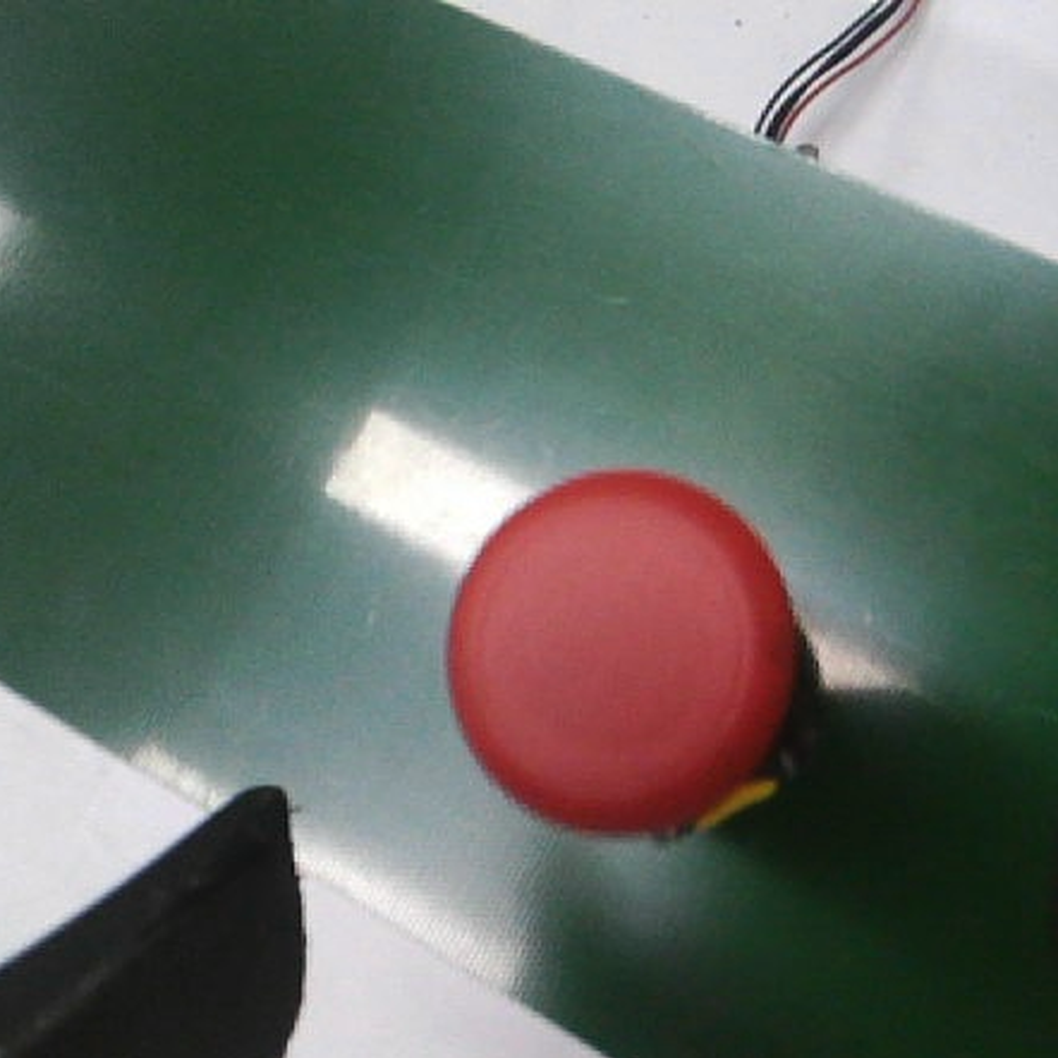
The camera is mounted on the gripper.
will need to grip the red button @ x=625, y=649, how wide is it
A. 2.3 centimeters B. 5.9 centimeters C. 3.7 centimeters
C
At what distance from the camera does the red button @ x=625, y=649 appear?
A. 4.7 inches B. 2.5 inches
A
